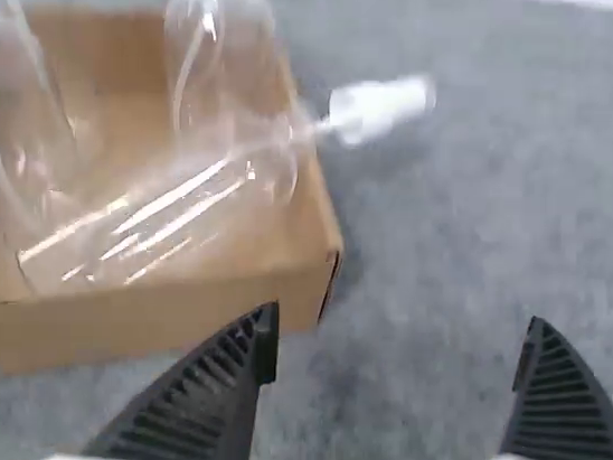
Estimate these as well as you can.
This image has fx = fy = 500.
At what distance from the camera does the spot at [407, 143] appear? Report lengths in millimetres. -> 272 mm
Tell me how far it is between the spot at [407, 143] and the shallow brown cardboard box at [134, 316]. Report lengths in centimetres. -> 16.5 cm
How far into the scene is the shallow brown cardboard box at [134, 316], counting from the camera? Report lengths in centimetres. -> 18.2 cm
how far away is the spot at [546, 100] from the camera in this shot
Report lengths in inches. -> 11.9 in
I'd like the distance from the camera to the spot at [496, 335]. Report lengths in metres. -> 0.209 m
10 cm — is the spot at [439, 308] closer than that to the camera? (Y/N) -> N
